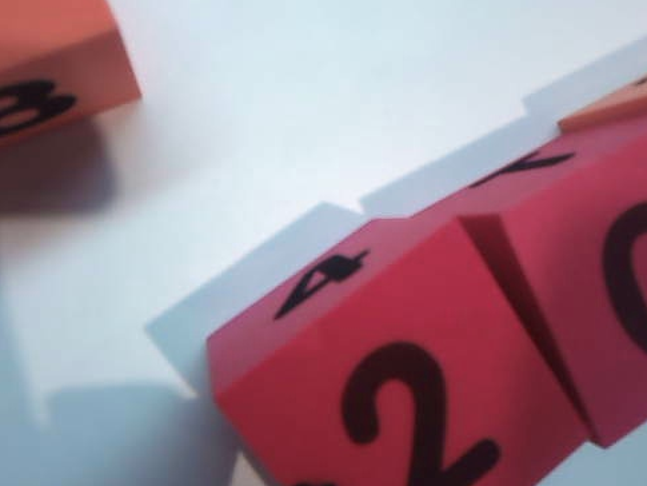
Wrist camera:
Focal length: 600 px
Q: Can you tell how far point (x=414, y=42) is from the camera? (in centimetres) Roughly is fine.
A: ~15 cm.
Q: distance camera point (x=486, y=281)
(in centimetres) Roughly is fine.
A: ~10 cm.
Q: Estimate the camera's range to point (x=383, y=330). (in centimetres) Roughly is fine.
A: ~10 cm.
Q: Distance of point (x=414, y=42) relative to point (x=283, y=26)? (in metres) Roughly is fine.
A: ~0.03 m.
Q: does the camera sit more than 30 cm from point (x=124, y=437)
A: No.
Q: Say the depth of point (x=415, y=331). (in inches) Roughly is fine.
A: ~4 in.
